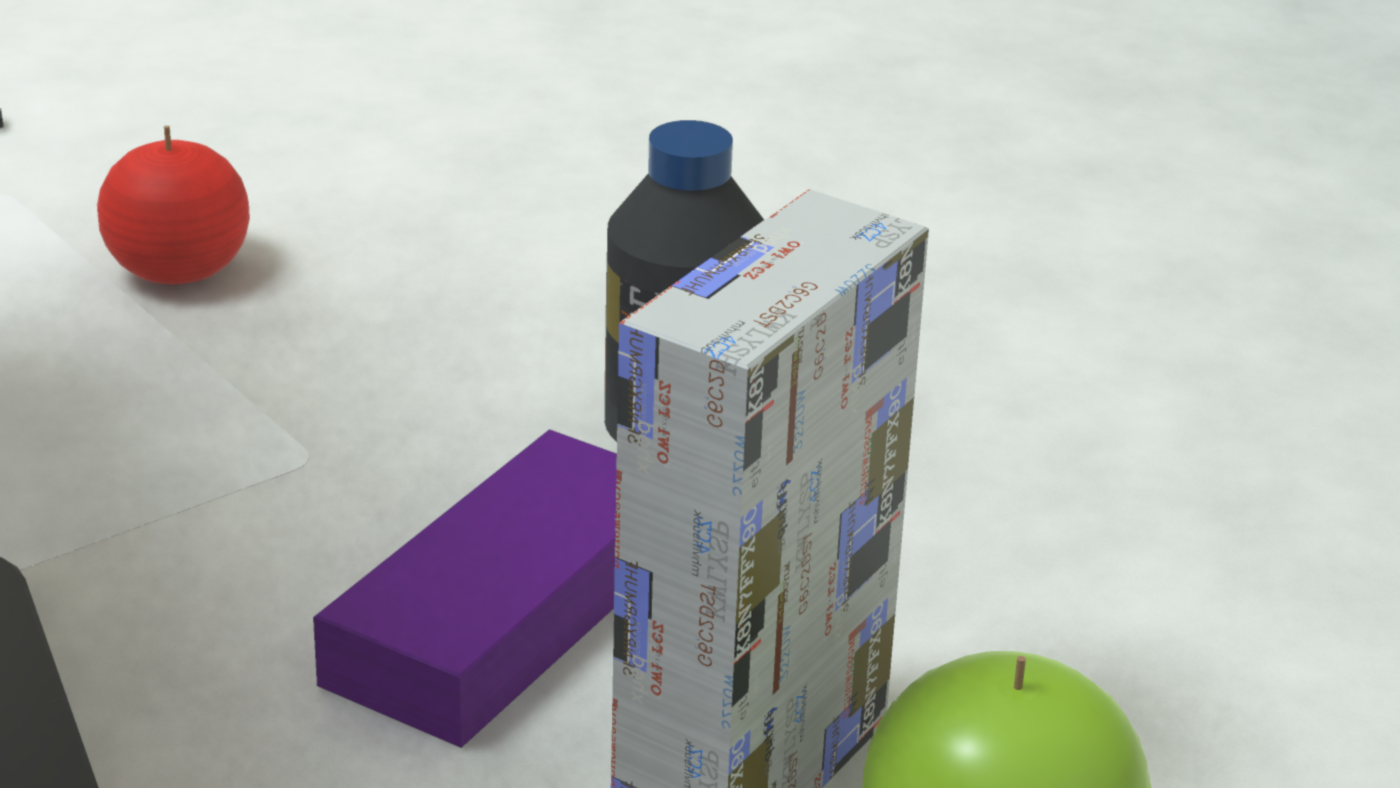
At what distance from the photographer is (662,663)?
0.755 meters

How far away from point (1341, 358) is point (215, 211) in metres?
0.451

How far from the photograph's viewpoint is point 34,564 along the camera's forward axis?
2.990 feet

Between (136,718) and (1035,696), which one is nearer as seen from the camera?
(1035,696)

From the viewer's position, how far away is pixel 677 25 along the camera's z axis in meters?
1.317

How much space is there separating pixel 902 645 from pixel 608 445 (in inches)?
6.15

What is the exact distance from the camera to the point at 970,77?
1.275 metres

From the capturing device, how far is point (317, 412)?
1.001 m

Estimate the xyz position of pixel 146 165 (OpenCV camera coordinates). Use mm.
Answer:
(-219, -90, 1051)

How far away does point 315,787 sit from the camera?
817 millimetres

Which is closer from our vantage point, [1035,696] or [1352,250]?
[1035,696]

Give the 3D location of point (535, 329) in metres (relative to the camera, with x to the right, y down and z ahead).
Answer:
(-0.066, -0.026, 1.059)

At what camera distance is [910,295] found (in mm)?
762

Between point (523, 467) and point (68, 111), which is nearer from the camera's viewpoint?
point (523, 467)

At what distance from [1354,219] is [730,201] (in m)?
0.351

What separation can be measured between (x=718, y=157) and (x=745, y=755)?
0.252 metres

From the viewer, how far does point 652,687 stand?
761mm
